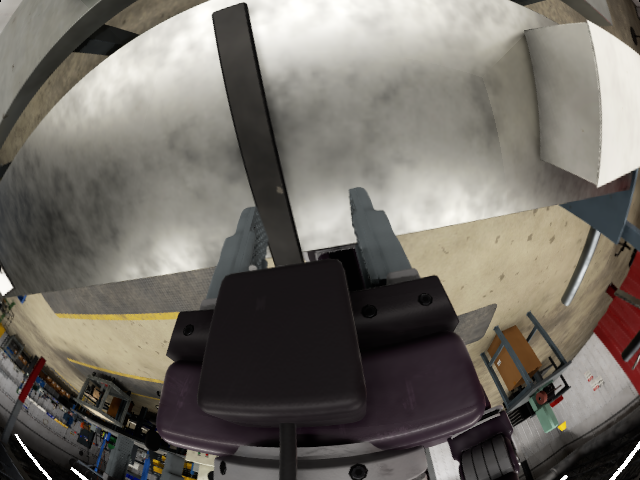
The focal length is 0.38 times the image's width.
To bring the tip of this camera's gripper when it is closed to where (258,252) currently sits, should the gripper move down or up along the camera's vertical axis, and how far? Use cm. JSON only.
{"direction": "down", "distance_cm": 2.4}

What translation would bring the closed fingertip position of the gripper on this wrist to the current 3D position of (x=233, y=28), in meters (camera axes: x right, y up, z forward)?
(-0.058, 0.148, -0.030)

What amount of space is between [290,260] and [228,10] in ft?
0.772

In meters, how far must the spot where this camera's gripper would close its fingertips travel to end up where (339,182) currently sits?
0.064

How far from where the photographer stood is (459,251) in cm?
161.2

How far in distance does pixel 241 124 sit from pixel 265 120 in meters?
0.020

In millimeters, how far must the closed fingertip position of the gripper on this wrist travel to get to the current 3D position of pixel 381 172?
89

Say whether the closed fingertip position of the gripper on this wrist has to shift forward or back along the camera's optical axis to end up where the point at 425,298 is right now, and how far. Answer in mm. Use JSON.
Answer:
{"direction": "back", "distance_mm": 90}

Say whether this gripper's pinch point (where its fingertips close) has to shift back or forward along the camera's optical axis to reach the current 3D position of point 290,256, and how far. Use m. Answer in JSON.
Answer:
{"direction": "forward", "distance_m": 0.073}

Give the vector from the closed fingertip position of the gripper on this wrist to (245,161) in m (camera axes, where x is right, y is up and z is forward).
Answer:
(-0.052, 0.048, 0.026)

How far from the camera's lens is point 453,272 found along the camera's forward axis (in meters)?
1.710

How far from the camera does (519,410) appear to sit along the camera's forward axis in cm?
338.1

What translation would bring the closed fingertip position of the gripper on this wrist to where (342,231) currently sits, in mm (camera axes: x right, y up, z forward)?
(31, -8, 72)

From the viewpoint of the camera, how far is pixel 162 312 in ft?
5.888

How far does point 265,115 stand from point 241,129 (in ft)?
0.073

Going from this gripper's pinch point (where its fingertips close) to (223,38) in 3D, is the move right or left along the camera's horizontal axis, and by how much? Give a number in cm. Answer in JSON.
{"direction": "left", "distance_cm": 6.6}

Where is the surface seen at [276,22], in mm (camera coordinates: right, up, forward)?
(-34, 172, 133)

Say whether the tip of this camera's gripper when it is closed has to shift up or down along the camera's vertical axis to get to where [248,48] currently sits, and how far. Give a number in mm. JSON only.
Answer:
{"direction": "up", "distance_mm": 130}

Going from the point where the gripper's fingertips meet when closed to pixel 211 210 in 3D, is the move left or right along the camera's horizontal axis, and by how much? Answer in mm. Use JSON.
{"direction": "left", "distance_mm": 94}

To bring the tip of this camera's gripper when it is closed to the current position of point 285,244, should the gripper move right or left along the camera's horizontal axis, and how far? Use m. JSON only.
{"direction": "left", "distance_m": 0.023}
